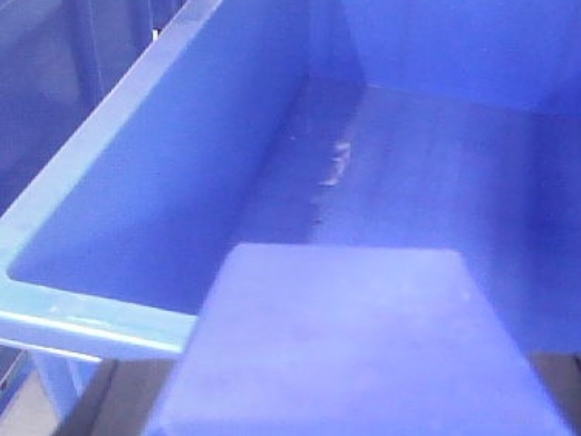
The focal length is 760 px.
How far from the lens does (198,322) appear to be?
0.10 m

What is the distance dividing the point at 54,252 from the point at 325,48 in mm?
405

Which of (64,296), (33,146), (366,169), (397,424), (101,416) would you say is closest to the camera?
(397,424)

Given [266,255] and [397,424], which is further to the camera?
[266,255]

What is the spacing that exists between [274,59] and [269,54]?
15mm

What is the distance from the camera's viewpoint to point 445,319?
0.09m

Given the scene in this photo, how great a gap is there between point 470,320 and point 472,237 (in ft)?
1.49

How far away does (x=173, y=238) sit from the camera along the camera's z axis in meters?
0.43

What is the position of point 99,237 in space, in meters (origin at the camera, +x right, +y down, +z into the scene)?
(-0.085, 0.008, 0.348)

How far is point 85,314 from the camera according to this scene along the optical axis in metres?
0.27

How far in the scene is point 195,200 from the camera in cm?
45.6

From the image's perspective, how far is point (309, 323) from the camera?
9.4cm

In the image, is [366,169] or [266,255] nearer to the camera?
[266,255]

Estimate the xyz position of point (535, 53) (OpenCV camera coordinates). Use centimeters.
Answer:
(20.1, -13.6, 61.5)

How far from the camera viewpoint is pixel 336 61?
2.194ft

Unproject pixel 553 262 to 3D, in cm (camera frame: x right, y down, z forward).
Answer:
(18.1, 3.0, 51.7)

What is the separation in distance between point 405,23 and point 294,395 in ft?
1.96

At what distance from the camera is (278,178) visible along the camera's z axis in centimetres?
57.9

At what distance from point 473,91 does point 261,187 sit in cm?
21.5

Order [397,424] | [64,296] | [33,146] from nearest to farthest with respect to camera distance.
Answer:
[397,424] < [64,296] < [33,146]

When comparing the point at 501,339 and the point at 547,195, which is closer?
the point at 501,339

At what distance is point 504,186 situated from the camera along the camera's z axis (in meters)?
0.58

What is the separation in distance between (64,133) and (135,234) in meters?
0.22
